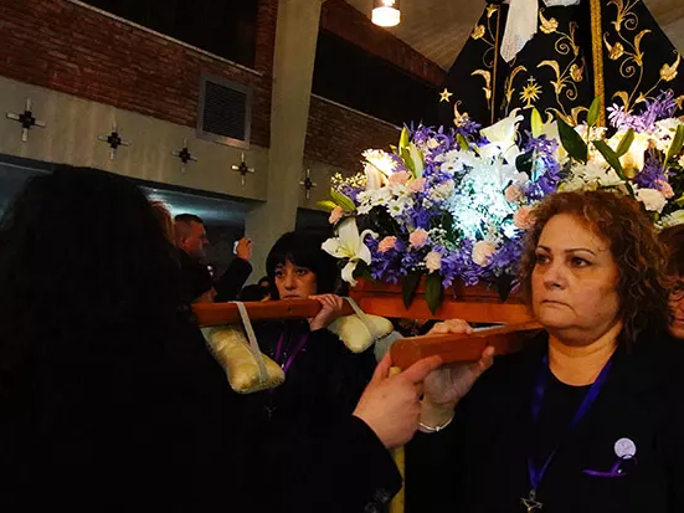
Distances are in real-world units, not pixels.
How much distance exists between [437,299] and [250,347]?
1.85ft

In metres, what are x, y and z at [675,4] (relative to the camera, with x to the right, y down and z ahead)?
(5.59, -4.26, 11.36)

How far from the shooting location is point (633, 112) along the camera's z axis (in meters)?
2.22

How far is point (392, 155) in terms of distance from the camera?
220 centimetres

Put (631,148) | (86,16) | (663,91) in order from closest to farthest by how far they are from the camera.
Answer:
(631,148) → (663,91) → (86,16)

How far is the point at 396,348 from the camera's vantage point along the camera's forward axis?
3.94 ft

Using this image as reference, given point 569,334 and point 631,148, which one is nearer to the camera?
point 569,334

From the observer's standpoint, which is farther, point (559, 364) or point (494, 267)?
point (494, 267)

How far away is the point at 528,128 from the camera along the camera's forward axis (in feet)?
6.94

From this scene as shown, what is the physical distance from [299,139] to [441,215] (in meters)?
7.97

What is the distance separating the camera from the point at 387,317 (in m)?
2.20

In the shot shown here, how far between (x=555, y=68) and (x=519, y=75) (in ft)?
0.42

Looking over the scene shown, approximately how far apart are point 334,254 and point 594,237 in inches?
36.2

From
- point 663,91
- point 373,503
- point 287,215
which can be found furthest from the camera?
point 287,215

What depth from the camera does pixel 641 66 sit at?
7.58ft

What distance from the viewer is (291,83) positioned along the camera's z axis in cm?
986

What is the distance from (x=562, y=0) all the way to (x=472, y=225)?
1.03 metres

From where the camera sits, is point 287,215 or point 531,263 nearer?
point 531,263

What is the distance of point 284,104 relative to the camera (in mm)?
9867

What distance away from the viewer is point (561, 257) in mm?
1444

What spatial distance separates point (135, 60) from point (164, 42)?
0.44m

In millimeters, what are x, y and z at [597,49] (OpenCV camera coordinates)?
(870, -710, 2360)

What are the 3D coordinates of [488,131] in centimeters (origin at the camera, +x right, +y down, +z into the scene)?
(41, -35, 199)
